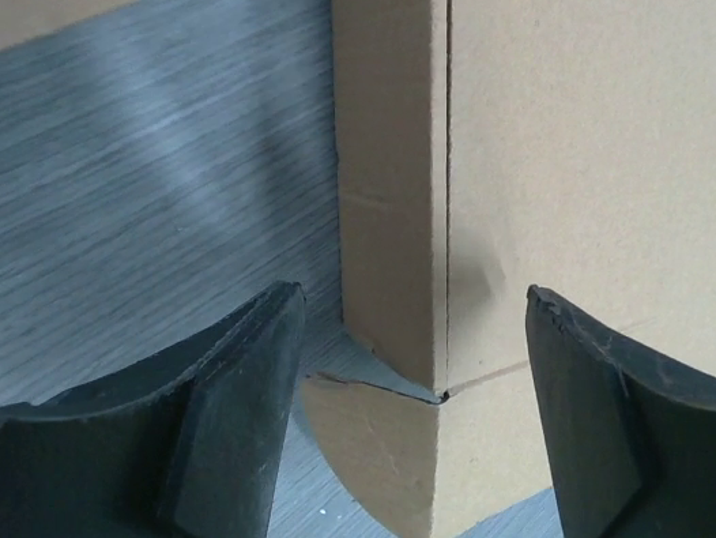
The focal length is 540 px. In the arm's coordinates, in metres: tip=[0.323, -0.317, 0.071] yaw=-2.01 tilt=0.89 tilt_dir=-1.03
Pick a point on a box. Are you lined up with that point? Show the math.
Box: pixel (586, 90)
Spot straight below the gripper: (402, 290)
Gap right in the image ≈ 0.060 m
Gap up in the image ≈ 0.058 m
Image right, in the arm's axes = (cos(yaw), sin(yaw)) = (cos(-2.01), sin(-2.01)) = (-0.425, -0.905)
Image up, in the arm's axes = (-sin(yaw), cos(yaw)) = (0.905, -0.425)
Move = gap right × image right + gap up × image up = 0.060 × (-0.425, -0.905) + 0.058 × (0.905, -0.425) = (0.027, -0.079) m
Goal = tip + move = (0.323, -0.317) + (0.027, -0.079) = (0.350, -0.396) m
Distance to move = √(0.027² + (-0.079)²) = 0.083 m
Lined up (within 0.02 m)? 0.083 ≥ 0.02, so no
